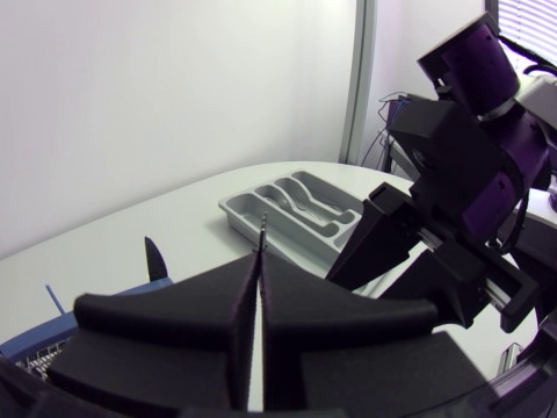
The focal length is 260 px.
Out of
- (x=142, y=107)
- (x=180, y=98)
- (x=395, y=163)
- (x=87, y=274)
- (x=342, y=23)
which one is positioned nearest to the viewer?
(x=87, y=274)

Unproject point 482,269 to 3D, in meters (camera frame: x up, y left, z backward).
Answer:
(-0.031, -0.098, -0.097)

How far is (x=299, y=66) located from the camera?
87.9 cm

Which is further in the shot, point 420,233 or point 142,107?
point 142,107

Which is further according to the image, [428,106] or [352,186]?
[352,186]

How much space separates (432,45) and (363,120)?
1377mm

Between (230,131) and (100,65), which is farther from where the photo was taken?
(230,131)

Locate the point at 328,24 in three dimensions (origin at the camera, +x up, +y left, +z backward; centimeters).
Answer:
(75.8, -22.4, -88.6)

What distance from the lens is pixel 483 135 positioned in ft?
0.324

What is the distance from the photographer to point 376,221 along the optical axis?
170 mm

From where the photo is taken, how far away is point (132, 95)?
0.513 meters

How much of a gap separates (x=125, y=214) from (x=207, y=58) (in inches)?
18.46

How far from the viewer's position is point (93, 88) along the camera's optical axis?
43.0cm

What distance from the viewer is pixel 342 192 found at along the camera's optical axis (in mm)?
659

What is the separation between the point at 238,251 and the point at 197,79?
465 millimetres

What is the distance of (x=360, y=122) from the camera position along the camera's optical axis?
34.39 inches

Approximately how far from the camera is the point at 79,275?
1.317 ft

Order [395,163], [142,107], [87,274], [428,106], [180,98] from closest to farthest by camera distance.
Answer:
[428,106] < [87,274] < [142,107] < [180,98] < [395,163]

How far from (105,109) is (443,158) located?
0.634 metres

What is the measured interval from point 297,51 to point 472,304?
0.961 m

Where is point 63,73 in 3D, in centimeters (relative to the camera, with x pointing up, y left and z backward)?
(27.7, 45.1, -35.7)

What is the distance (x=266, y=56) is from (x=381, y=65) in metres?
1.035

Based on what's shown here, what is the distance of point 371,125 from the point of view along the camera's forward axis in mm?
1463
